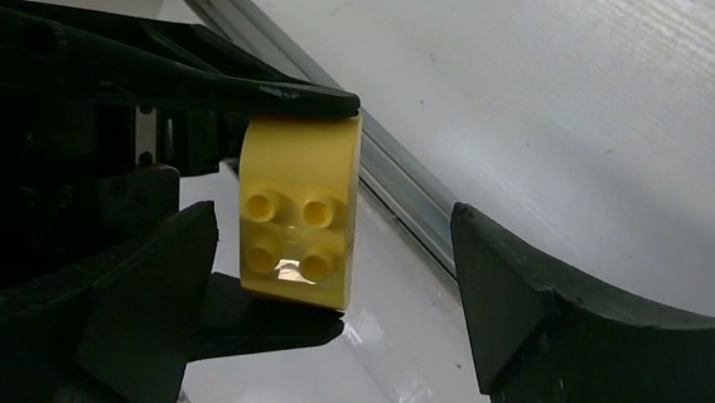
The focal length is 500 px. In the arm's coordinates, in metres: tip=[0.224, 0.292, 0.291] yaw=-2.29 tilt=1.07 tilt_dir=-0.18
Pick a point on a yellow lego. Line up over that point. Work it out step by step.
Yellow lego: pixel (299, 164)
Going straight down, the gripper lands at: (332, 212)
Gap right in the picture ≈ 0.003 m
Gap up in the picture ≈ 0.015 m
Picture right, in the arm's axes = (cos(yaw), sin(yaw)) = (cos(-2.29), sin(-2.29)) = (-0.659, -0.752)
Picture up, in the arm's axes = (-sin(yaw), cos(yaw)) = (0.752, -0.659)
Move = gap right × picture right + gap up × picture up = 0.003 × (-0.659, -0.752) + 0.015 × (0.752, -0.659) = (0.009, -0.012) m
Target = tip + move = (0.224, 0.292) + (0.009, -0.012) = (0.233, 0.280) m
Length of the move = √(0.009² + (-0.012)²) = 0.015 m
Lined up before the move (within 0.02 m)? 0.015 < 0.02, so yes
